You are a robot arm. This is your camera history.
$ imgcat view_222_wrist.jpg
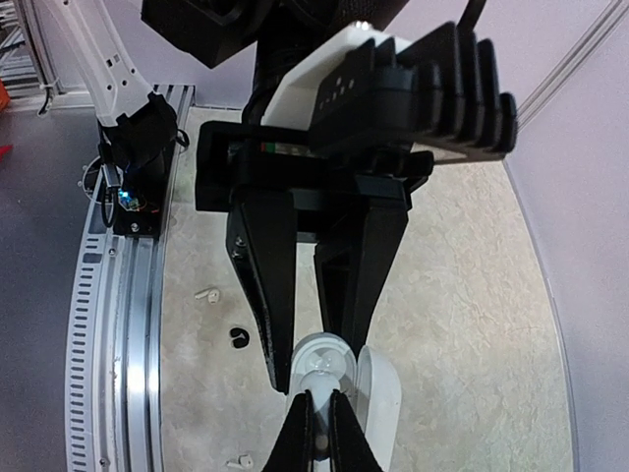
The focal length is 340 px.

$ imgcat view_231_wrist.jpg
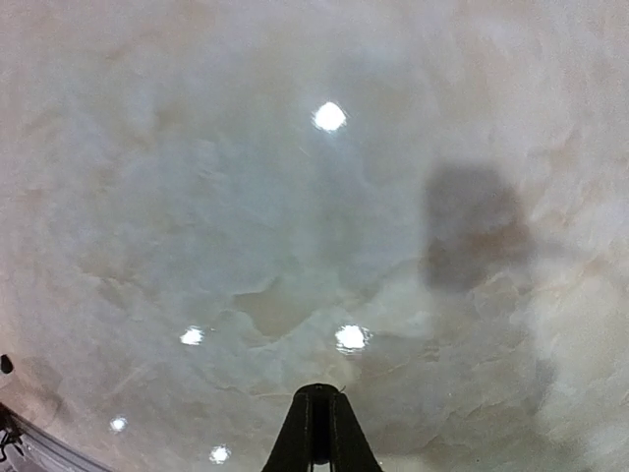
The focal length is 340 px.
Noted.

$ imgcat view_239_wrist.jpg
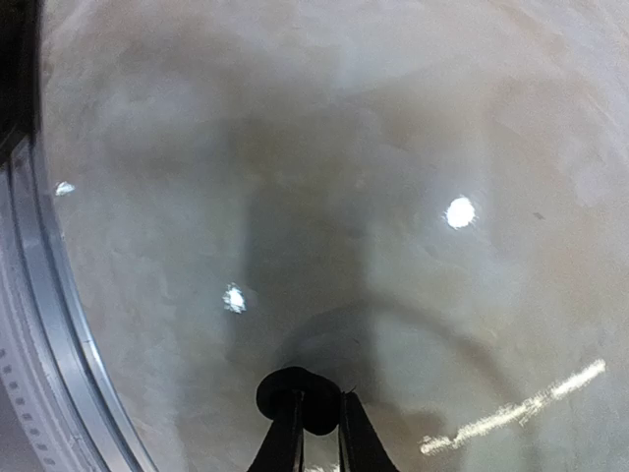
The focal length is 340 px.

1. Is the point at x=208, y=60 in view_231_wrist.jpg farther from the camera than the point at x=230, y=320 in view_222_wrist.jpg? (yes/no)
no
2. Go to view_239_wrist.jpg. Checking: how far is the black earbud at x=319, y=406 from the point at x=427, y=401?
3.4 cm
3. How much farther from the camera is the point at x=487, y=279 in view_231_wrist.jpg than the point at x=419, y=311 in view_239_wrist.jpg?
3.6 cm
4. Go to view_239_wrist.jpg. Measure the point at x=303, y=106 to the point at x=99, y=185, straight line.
9.0 cm
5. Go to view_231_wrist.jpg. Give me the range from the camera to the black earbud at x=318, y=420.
8.2 cm
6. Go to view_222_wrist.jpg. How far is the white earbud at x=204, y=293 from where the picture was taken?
41.0 cm
